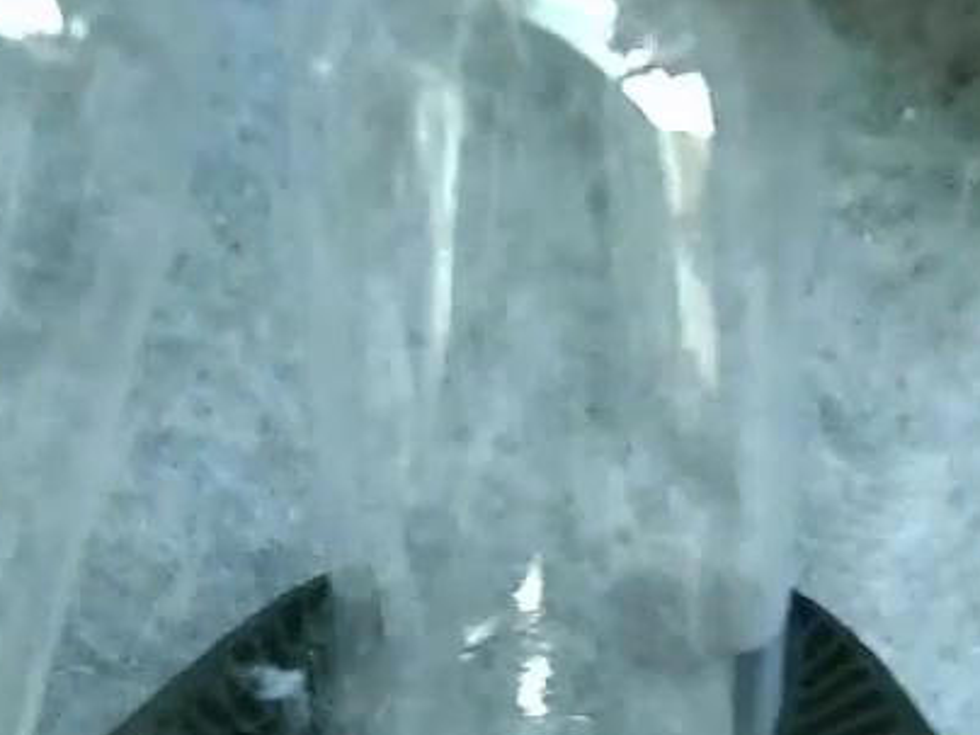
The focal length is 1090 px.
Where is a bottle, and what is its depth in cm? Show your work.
Pixel: (556, 195)
Opposite edges: (314, 402), (799, 402)
Size in the image = 799 - 314 = 485 px
Physical size ≈ 5.2 cm
Depth = focal length · physical size / size in the image = 1090 · 5.2 / 485 = 11.7 cm
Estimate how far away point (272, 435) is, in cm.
12.0
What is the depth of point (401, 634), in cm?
12.0
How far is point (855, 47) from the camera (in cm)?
10.5
